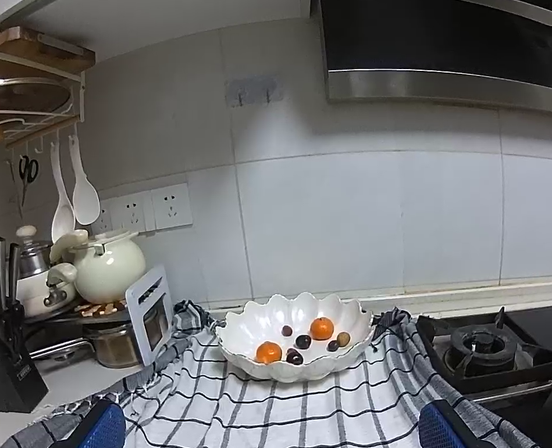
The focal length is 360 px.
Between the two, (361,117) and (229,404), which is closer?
(229,404)

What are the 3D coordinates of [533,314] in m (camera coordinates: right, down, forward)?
(0.586, 0.171, 0.637)

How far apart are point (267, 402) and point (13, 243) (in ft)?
1.656

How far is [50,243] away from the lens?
0.667m

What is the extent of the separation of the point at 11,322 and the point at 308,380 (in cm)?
52.7

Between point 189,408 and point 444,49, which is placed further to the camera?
point 444,49

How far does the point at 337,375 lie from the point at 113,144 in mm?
670

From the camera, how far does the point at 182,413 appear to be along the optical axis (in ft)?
1.562

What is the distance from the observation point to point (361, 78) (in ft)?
1.927

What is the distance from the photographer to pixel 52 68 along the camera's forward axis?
0.523 meters

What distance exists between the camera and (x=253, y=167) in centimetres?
73.5

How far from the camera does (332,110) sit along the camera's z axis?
0.704 meters

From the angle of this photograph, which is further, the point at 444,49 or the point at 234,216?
the point at 234,216

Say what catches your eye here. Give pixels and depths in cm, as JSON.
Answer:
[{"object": "fruits", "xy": [302, 341], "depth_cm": 63.1}, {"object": "white bowl", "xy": [241, 332], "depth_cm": 66.1}]

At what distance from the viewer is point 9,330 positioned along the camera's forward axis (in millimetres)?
468

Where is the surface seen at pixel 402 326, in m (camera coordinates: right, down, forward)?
(0.239, 0.184, 0.621)

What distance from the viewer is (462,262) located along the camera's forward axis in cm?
73.5

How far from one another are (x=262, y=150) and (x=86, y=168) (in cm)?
41.0
